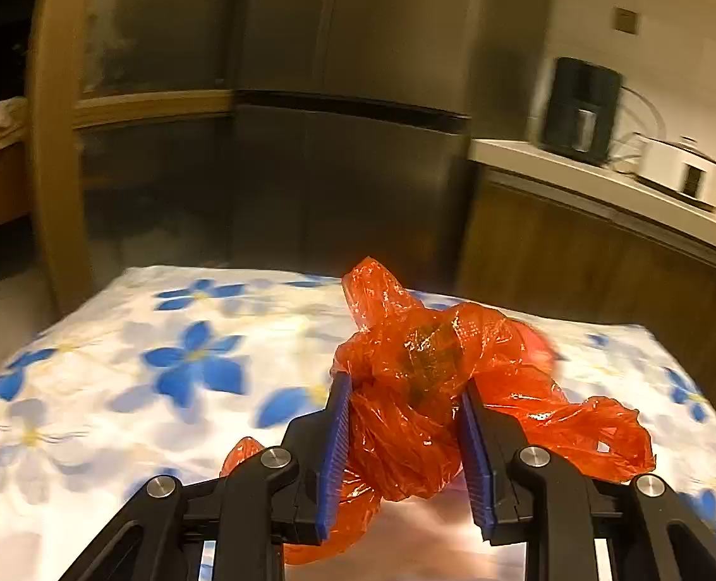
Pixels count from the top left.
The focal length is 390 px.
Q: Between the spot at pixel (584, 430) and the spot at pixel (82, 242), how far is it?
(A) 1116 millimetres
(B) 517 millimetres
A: A
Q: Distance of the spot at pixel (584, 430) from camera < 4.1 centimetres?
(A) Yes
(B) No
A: B
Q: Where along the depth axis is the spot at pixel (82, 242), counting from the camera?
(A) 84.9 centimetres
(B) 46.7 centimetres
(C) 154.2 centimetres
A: A
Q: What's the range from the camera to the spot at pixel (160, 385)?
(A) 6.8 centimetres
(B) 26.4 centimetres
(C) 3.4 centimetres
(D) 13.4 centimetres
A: B
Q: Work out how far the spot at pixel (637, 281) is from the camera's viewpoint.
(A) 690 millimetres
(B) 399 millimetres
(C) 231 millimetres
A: A
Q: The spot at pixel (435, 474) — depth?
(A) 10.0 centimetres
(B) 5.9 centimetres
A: A
